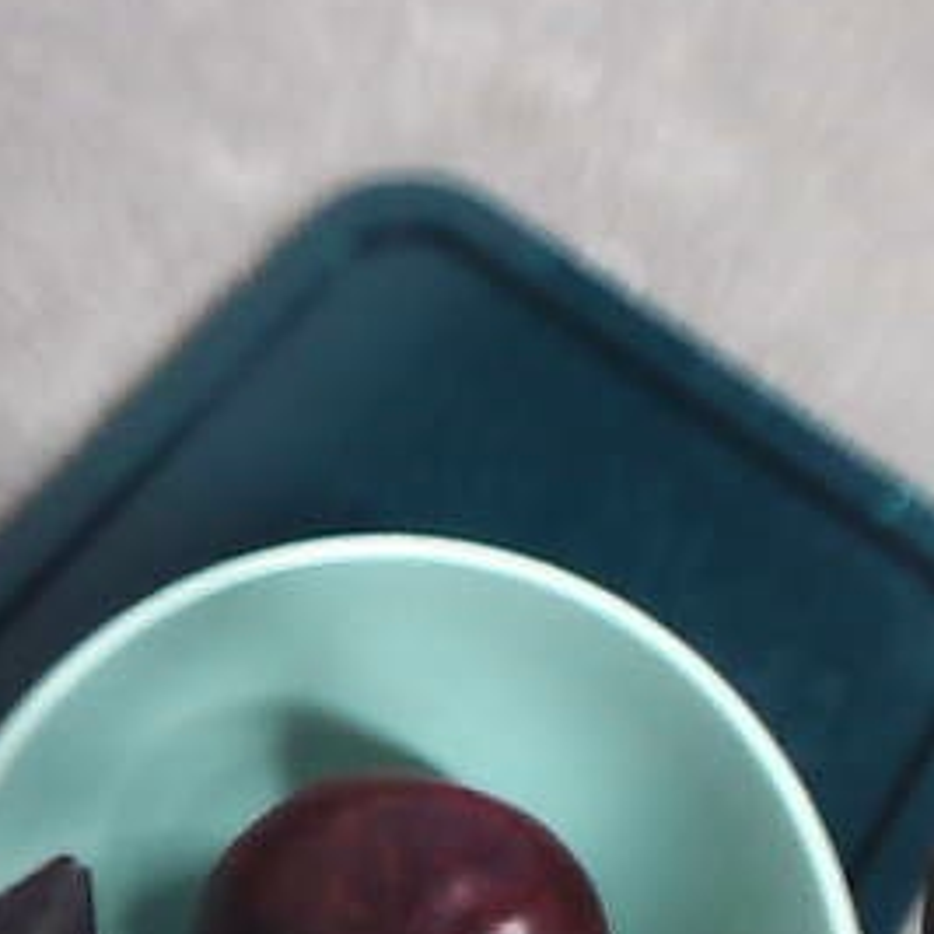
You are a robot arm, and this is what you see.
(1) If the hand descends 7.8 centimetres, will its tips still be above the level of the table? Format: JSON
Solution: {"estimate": true}
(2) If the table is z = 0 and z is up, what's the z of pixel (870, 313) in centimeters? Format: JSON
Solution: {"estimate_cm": 0.0}
